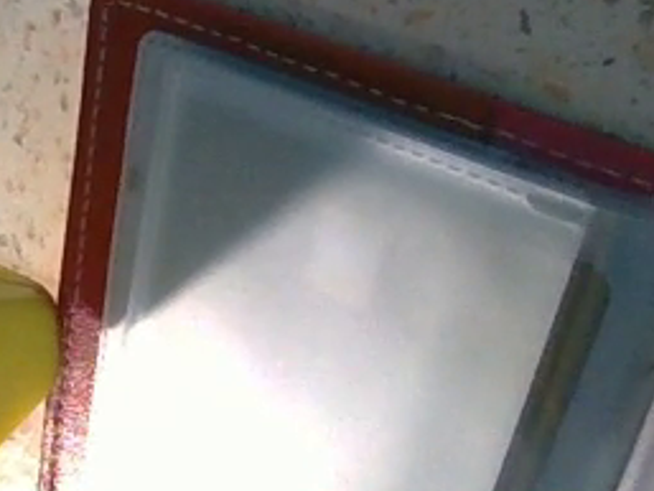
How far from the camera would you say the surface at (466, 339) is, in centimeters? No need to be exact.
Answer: About 11 cm.
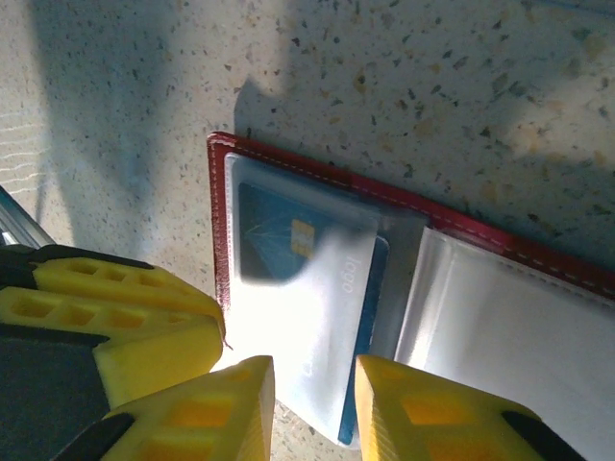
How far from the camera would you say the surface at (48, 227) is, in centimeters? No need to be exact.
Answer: About 36 cm.
